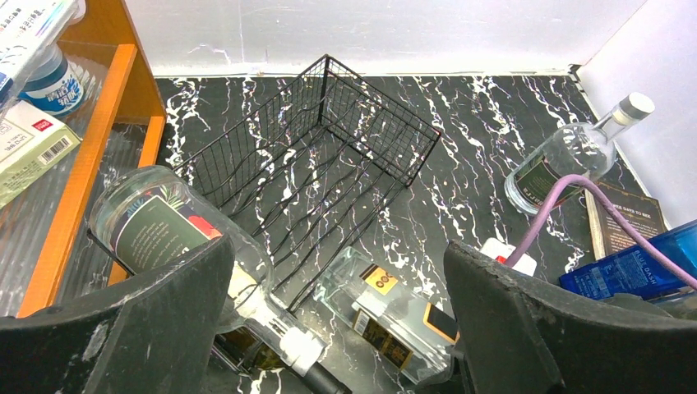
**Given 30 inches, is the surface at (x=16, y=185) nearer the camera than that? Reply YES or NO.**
YES

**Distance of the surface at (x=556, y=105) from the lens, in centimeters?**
76.0 centimeters, roughly.

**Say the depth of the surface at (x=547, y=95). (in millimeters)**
Close to 770 millimeters.

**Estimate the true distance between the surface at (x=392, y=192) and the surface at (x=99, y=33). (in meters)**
They're about 0.450 meters apart.

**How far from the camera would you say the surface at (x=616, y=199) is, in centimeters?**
Around 64.9 centimeters.

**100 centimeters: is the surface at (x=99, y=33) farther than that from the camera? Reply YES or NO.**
NO

